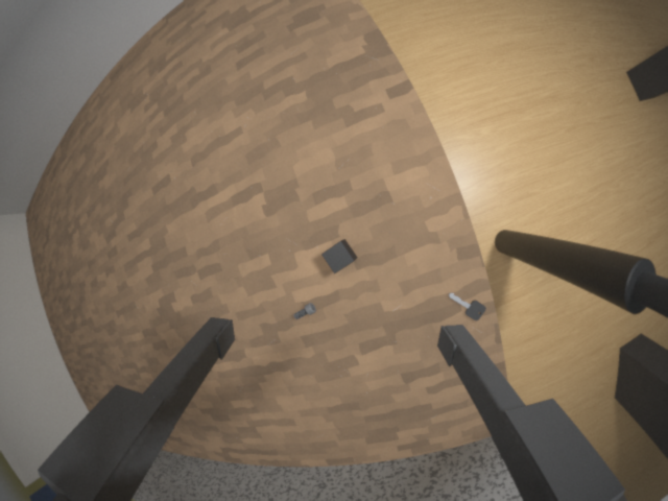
Q1. How far from the camera would you say the key @ <471, 307> is (mm)? A rough figure will do.
A1. approx. 323 millimetres

Q2. Is the bolt @ <305, 311> nearer than 600 millimetres to the camera or not? (Y/N)
A2. Y

Q3. Which object has the greater depth, point <416, 197> or point <174, 286>?
A3. point <174, 286>

Q4. Check whether point <227, 470> lies at a greater depth than the cube @ <339, 256>. (Y/N)
A4. Y

Q5. Tell me the distance between the camera and point <620, 331>. In mm, please. A rough figure will do.
A5. approx. 775 millimetres

Q6. Need depth of point <575, 330> from the camera. In mm, please. A rough figure will do.
A6. approx. 847 millimetres

